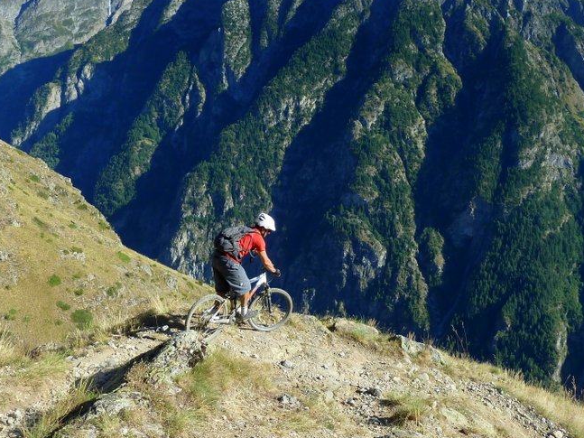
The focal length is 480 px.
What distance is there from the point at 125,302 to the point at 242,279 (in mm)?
66788

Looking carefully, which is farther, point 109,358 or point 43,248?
point 43,248

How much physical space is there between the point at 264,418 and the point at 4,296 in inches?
2509

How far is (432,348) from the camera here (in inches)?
644

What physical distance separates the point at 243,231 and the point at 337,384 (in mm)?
4848

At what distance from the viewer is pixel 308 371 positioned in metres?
12.5

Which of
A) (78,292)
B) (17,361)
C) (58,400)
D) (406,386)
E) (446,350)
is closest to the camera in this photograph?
(58,400)

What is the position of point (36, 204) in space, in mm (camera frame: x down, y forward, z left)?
(-2379, 83502, 42423)

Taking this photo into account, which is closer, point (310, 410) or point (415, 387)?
point (310, 410)

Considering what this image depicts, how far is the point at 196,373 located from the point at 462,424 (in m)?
6.28

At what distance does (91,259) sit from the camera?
78370 mm

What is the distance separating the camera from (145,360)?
9.80 meters

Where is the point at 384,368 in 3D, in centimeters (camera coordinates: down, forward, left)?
(447, 1404, -276)

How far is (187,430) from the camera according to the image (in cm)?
840

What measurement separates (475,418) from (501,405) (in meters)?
2.55

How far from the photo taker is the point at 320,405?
1053 centimetres

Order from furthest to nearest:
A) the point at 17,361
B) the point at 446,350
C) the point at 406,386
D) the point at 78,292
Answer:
the point at 78,292
the point at 446,350
the point at 406,386
the point at 17,361

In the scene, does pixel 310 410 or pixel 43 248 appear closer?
pixel 310 410

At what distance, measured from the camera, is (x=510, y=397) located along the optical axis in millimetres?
14224

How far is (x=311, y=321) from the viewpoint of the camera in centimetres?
1631

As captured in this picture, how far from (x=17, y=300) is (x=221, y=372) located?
63.3 meters

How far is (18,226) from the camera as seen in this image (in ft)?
233

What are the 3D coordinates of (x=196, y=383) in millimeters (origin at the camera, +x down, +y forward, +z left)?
(3209, 9482, 1847)
